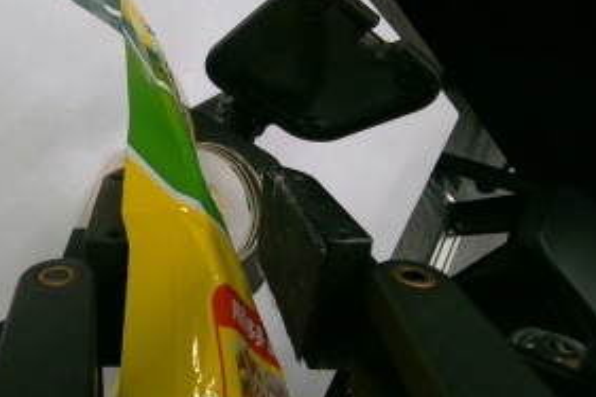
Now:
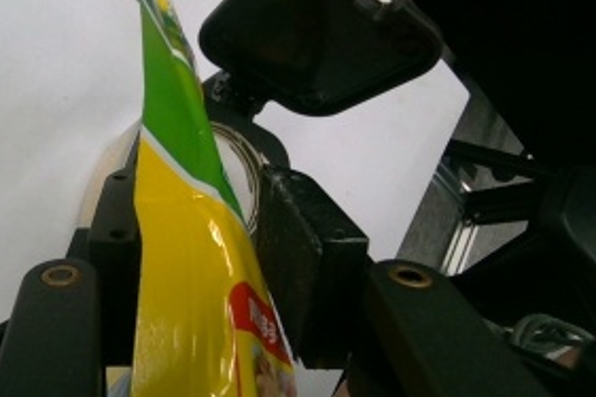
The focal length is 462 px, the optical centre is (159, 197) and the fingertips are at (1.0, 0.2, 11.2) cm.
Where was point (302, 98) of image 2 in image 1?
[302, 123]
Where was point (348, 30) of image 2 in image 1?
[350, 64]
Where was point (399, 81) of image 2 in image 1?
[398, 114]
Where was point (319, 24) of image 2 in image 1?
[323, 57]
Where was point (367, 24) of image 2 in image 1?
[370, 60]
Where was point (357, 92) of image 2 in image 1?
[356, 121]
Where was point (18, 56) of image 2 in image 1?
[22, 68]
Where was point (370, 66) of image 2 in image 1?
[370, 99]
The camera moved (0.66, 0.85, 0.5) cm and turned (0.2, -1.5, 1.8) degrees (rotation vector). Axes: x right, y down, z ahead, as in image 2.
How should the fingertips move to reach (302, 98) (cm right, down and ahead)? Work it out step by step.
Same point in image 1: (302, 123)
Lens distortion: small
With the camera's turn undone = (302, 123) rotated by (-0.2, 1.5, -1.8) degrees = (313, 119)
Shift in y = 119 − 98 = 21 px
Pixels from centre = 119 − 197 = -78 px
Depth = (focal length × move down − pixels from centre × move ahead) / shift = (462 × 0.85 − (-78) × 0.5) / 21 = (392.7 − (-39)) / 21 = 431.7 / 21 = 20.6 cm
Right of the camera = (x − centre x) × depth / focal length = (302 − 159) × 20.6 / 462 = 6.4 cm
Down from the camera = (y − centre y) × depth / focal length = (98 − 197) × 20.6 / 462 = -4.4 cm
From the fingertips = (right, down, depth) − fingertips = (6.4, -4.4, 20.6) − (1.0, 0.2, 11.2) = (5.4, -4.6, 9.4) cm
Between the fingers? no
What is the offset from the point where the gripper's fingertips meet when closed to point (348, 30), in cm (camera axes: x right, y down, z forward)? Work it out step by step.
Same point in image 1: (350, 64)
Lens distortion: small
With the camera's turn undone = (350, 64) rotated by (-0.2, 1.5, -1.8) degrees = (360, 58)
Shift in y = 58 − 30 = 28 px
Pixels from centre = 58 − 197 = -139 px
Depth = (focal length × move down − pixels from centre × move ahead) / shift = (462 × 0.85 − (-139) × 0.5) / 28 = (392.7 − (-69.5)) / 28 = 462.2 / 28 = 16.5 cm
Right of the camera = (x − centre x) × depth / focal length = (348 − 159) × 16.5 / 462 = 6.8 cm
Down from the camera = (y − centre y) × depth / focal length = (30 − 197) × 16.5 / 462 = -6.0 cm
From the fingertips = (right, down, depth) − fingertips = (6.8, -6.0, 16.5) − (1.0, 0.2, 11.2) = (5.8, -6.2, 5.3) cm
Between the fingers? no
